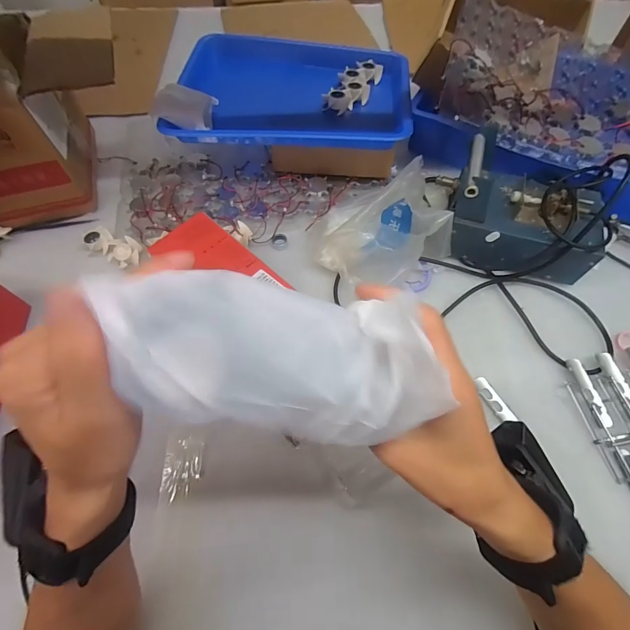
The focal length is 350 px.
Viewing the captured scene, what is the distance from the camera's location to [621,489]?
352mm

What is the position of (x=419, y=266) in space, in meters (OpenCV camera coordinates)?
(0.143, -0.066, 0.477)

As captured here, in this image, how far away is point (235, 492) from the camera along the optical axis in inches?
14.16

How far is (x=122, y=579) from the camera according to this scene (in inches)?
9.58

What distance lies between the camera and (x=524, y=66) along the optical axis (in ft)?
1.680

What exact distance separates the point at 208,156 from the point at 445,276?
1.404 feet

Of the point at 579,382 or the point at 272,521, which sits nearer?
the point at 272,521

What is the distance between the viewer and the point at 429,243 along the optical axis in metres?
0.455

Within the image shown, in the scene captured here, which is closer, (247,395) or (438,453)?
(247,395)

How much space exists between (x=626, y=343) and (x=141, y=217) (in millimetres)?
664

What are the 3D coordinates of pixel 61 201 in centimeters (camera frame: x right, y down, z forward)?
(-37.0, -16.5, 51.1)

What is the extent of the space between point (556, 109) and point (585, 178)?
10.8 cm

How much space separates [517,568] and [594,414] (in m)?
0.248

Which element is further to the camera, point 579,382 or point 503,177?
point 503,177

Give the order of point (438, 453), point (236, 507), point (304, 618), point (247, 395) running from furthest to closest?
point (236, 507) > point (304, 618) > point (438, 453) > point (247, 395)

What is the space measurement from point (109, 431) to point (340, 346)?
10.7 centimetres

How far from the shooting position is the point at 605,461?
36.4 cm

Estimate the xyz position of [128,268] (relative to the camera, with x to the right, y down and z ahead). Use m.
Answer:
(-0.259, -0.064, 0.488)

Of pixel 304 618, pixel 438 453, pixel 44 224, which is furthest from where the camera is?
pixel 44 224

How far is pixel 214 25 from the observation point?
0.800m

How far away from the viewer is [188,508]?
0.358m

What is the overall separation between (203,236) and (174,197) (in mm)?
169

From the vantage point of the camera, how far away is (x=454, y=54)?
48.6 cm
